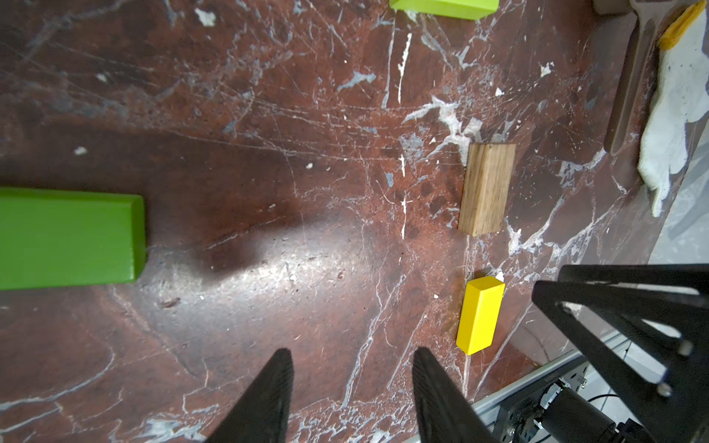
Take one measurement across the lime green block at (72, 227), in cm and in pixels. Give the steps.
Real size ≈ 3.1 cm
Endpoints: (72, 191), (72, 285)
Size in pixels = 285 - 191 = 94 px
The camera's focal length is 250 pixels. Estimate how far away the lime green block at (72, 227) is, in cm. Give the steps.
Depth = focal length × real size / size in pixels = 250 × 3.1 / 94 = 8.2 cm
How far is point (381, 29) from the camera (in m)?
0.12
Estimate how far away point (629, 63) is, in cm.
19.3
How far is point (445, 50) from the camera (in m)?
0.14
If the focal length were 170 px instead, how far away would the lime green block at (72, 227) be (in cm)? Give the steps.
Depth = focal length × real size / size in pixels = 170 × 3.1 / 94 = 5.6 cm
